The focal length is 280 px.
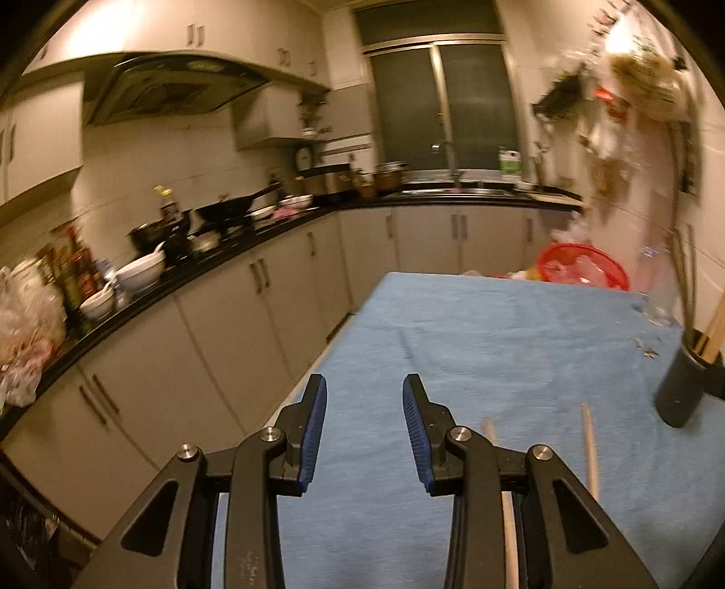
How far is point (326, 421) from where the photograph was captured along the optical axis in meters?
0.286

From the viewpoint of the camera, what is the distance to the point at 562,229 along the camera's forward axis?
3.779 feet

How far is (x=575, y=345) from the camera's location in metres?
0.325

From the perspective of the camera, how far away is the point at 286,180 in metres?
1.891

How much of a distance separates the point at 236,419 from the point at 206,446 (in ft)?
0.612

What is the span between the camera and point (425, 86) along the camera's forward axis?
1520 mm

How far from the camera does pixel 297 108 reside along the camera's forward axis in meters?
1.469

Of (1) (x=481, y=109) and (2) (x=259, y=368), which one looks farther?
(1) (x=481, y=109)

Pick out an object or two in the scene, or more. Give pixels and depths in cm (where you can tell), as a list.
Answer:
- kitchen counter (181, 272): 74.8 cm
- loose chopsticks (590, 449)

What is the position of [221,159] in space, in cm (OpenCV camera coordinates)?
(-83.5, -90.6, 132.9)

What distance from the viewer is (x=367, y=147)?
1846 mm

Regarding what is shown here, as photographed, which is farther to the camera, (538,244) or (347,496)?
(538,244)

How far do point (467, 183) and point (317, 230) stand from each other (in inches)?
42.56

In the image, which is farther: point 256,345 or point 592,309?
point 256,345

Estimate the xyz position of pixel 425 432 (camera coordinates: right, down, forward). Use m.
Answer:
(0.021, 0.039, 0.082)

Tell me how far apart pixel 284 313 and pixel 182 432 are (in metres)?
0.703

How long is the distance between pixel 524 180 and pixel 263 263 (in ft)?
5.879

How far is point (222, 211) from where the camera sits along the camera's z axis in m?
1.118
